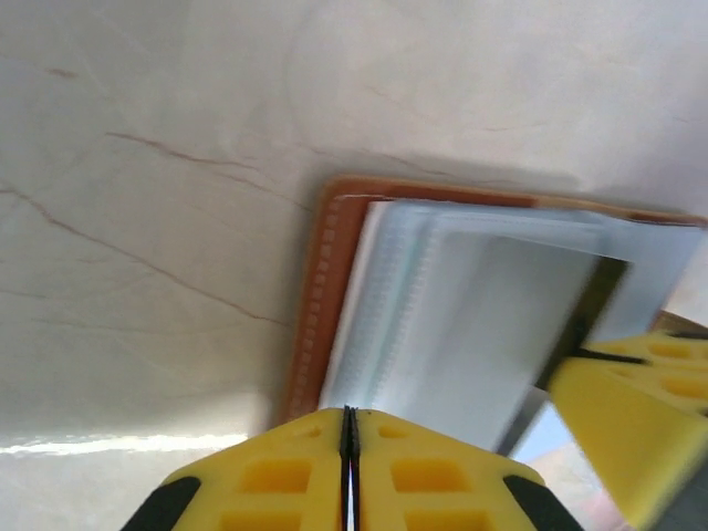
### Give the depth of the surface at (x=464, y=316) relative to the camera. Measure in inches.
4.1 in

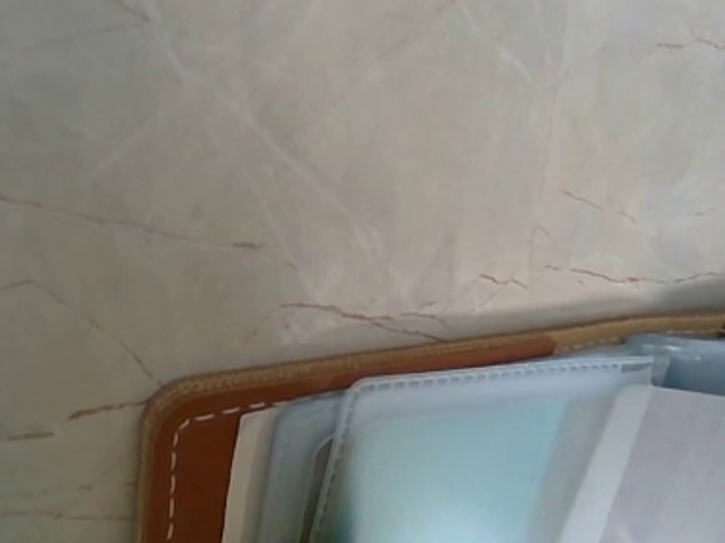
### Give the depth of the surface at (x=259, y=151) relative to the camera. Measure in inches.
2.7 in

